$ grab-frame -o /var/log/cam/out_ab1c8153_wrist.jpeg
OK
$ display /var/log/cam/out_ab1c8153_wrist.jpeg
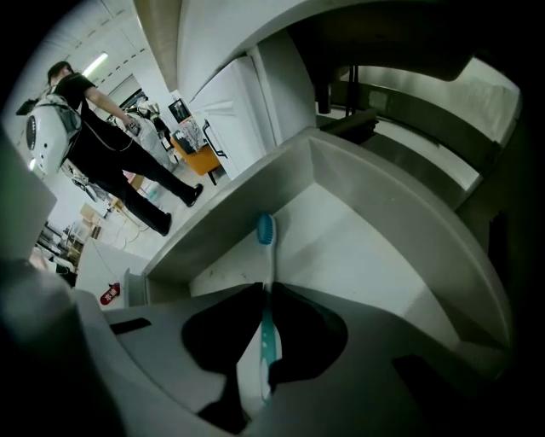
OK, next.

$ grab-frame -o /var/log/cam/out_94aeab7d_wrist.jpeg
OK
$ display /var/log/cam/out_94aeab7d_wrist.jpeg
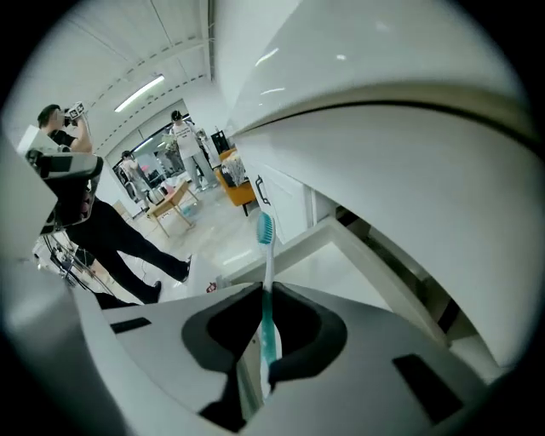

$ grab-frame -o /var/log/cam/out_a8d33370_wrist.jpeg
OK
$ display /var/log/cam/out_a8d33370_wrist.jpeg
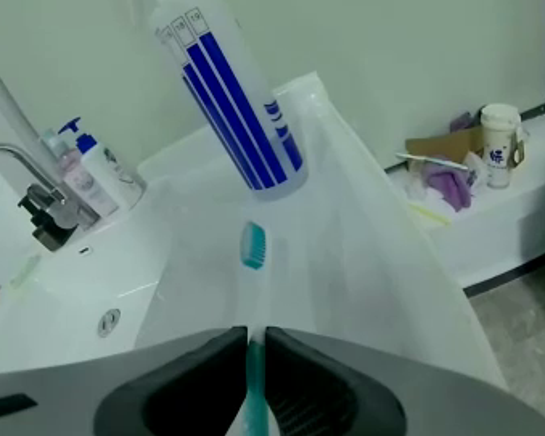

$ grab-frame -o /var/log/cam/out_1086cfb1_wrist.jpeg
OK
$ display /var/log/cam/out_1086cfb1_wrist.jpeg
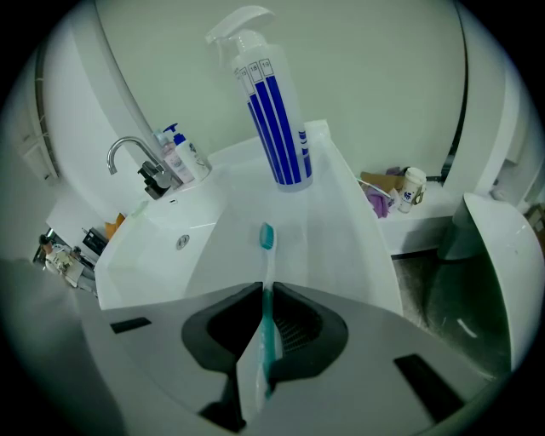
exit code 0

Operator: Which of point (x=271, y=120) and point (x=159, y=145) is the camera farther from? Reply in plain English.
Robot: That would be point (x=159, y=145).
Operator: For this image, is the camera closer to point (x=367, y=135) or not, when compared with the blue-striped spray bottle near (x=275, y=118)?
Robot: no
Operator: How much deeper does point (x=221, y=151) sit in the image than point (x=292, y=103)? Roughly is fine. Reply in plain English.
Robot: 24 cm behind.
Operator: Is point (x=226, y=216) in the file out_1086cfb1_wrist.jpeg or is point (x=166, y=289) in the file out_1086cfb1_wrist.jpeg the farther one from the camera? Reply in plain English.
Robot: I think point (x=166, y=289) in the file out_1086cfb1_wrist.jpeg.
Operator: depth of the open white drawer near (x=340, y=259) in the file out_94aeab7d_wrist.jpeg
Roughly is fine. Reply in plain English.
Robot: The open white drawer near (x=340, y=259) in the file out_94aeab7d_wrist.jpeg sits about 21 cm away.
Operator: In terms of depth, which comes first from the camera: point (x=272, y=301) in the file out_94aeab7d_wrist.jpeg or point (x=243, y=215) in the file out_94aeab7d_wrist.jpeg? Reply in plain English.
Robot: Point (x=272, y=301) in the file out_94aeab7d_wrist.jpeg is nearer the lens.
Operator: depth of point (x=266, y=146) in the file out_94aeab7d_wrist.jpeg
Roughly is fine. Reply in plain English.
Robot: 25 cm or so.
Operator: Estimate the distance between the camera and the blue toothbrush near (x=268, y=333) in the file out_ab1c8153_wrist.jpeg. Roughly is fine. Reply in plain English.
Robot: The camera is 10 cm from the blue toothbrush near (x=268, y=333) in the file out_ab1c8153_wrist.jpeg.
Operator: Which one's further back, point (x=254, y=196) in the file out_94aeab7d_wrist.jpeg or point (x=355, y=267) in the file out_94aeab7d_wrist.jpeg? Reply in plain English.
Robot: The more distant is point (x=254, y=196) in the file out_94aeab7d_wrist.jpeg.
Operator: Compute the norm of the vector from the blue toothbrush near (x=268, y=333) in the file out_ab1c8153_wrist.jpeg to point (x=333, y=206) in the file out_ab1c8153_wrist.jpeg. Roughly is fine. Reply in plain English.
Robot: About 14 cm, straight-line.
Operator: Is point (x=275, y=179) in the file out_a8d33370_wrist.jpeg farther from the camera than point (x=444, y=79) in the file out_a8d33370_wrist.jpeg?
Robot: no
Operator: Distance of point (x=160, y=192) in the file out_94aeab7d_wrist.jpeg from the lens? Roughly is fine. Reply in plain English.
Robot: That's 144 cm.
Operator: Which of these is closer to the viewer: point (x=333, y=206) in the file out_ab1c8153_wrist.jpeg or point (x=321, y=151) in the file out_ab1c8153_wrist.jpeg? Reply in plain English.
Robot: Looks like point (x=321, y=151) in the file out_ab1c8153_wrist.jpeg.
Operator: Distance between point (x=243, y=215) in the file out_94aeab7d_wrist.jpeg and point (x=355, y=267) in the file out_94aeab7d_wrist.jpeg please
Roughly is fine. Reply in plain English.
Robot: roughly 129 cm
